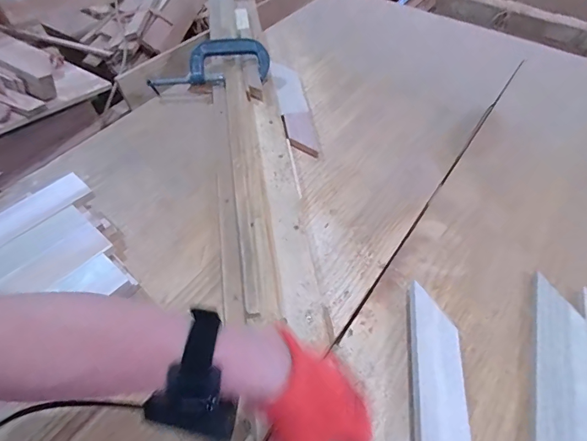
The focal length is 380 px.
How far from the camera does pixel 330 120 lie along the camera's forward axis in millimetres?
803

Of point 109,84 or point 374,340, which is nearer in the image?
point 374,340

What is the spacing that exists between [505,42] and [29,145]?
1.331 m

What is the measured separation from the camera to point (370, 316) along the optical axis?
0.529m

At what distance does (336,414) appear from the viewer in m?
0.307

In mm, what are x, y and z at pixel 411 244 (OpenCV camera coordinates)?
(188, 38, 605)

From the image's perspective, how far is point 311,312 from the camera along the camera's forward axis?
1.671 feet

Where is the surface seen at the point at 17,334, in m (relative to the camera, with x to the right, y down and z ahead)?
(-0.184, 0.076, 0.254)

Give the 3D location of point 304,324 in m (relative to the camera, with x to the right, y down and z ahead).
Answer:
(0.014, 0.137, 0.501)

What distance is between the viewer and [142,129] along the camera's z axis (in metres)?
0.763

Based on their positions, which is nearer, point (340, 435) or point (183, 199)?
point (340, 435)

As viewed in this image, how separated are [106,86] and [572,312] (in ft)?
3.977

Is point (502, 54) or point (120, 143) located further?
point (502, 54)

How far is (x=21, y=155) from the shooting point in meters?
1.024

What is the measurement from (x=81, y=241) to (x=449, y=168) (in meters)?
0.630

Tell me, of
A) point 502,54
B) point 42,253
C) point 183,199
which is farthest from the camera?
point 502,54

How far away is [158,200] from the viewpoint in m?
0.658

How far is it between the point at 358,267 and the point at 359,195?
144 millimetres

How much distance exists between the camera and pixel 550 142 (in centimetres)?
74.1

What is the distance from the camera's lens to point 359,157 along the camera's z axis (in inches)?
28.55

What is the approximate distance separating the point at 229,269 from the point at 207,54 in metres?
0.553

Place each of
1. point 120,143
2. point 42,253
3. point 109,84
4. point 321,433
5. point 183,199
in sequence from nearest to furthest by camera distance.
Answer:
point 321,433
point 42,253
point 183,199
point 120,143
point 109,84

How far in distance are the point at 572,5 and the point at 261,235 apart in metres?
1.904
